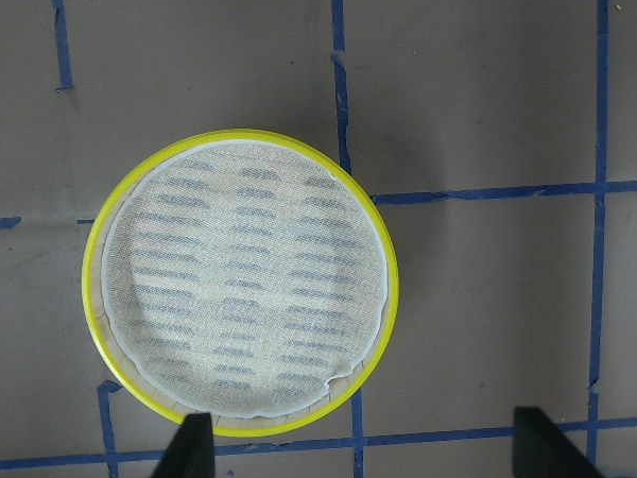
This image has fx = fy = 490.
Measure point (117, 77) to point (537, 274), straight line. (in centimeters)
42.5 cm
Point (457, 109) closer than point (183, 370)? Yes or no?
no
what is distance between point (168, 35) and point (183, 370)
(in centimeters)
28.5 cm
Looking at this photo, what's the depth of point (484, 292) (centimeters)?
46.9 cm
